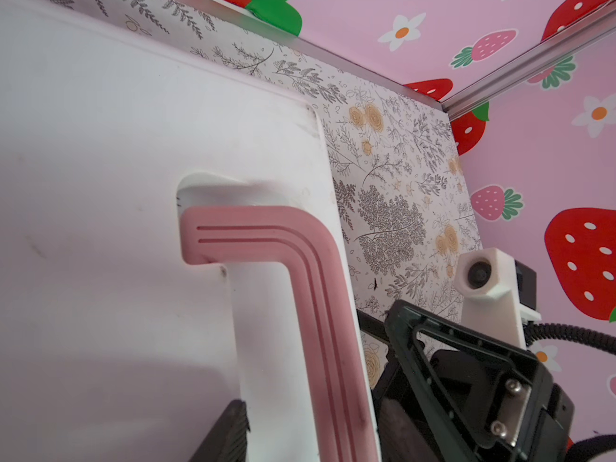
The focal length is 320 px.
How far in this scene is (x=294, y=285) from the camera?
0.357 ft

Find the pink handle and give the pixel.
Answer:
(316, 313)

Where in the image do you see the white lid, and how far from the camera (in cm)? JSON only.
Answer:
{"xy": [72, 186], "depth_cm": 8.8}

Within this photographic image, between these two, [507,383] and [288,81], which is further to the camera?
[288,81]

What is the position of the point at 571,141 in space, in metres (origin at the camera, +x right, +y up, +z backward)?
(0.450, 0.142, -0.529)

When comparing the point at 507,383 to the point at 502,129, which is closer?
the point at 507,383

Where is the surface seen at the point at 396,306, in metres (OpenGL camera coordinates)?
(0.042, -0.034, -0.147)

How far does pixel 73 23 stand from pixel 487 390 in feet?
0.701

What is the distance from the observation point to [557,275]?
547 mm

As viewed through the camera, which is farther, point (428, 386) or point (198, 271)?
point (428, 386)

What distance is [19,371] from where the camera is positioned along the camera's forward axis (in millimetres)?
73

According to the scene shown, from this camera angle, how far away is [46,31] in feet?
0.309

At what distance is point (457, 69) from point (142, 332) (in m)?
0.635

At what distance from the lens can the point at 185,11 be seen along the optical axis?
11.00 inches

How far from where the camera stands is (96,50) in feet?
0.333

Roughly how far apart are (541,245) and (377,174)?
1.248 ft

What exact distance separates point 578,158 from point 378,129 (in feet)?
1.214

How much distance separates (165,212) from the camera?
0.101 m

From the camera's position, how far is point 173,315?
0.311 ft
